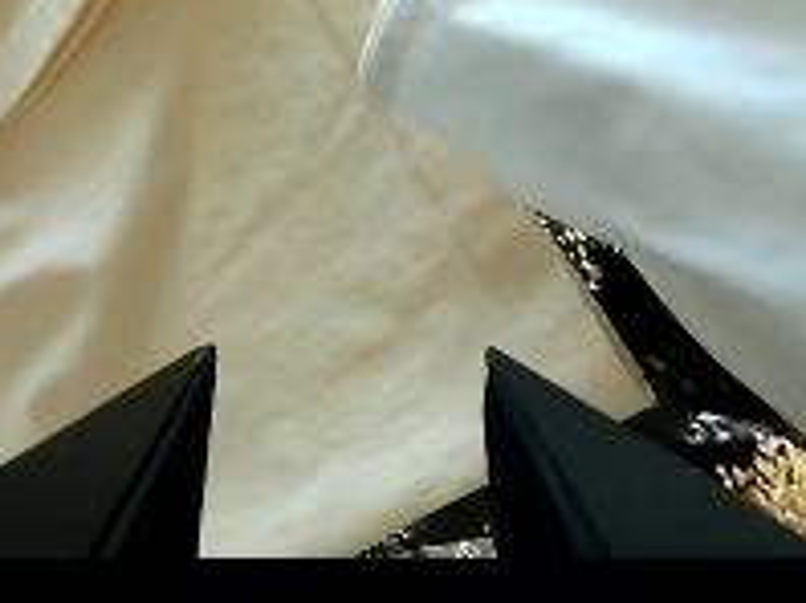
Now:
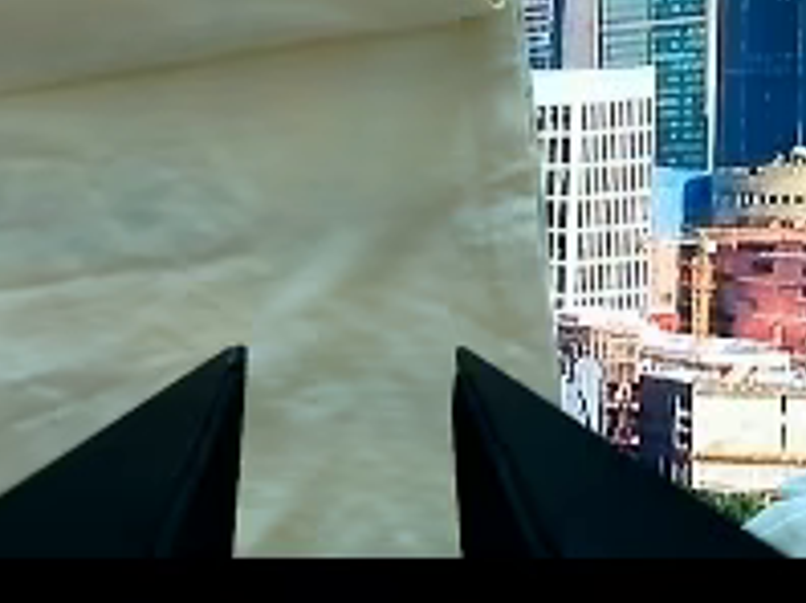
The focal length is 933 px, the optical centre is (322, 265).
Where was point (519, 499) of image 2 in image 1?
on the gripper
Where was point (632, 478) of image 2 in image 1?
on the gripper
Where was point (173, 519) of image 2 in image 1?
on the gripper
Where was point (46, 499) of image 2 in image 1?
on the gripper
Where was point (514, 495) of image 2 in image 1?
on the gripper
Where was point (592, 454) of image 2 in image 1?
on the gripper
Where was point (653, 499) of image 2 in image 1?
on the gripper
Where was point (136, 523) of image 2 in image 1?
on the gripper
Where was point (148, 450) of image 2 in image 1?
on the gripper
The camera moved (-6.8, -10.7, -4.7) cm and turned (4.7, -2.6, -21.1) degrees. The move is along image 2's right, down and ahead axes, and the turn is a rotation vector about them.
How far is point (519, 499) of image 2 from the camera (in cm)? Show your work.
Same point in image 1: it moves with the camera, so can't triangulate
Depth ≈ 12.4 cm
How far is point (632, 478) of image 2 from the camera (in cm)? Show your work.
Same point in image 1: it moves with the camera, so can't triangulate
Depth ≈ 11.6 cm
